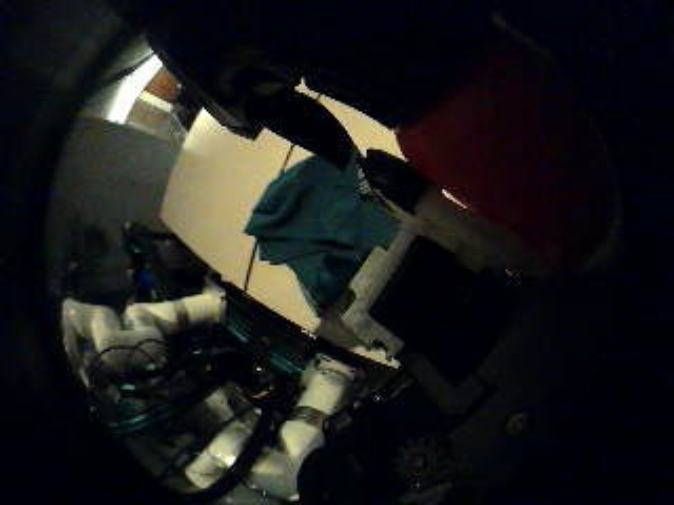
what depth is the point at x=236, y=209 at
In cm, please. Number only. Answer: 39.9
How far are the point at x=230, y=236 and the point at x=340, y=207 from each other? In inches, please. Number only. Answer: 13.6
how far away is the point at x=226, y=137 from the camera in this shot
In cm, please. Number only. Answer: 46.3
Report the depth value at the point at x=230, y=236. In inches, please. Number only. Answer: 15.9
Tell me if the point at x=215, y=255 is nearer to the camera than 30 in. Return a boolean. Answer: True
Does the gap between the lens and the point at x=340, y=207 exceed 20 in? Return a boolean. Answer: False
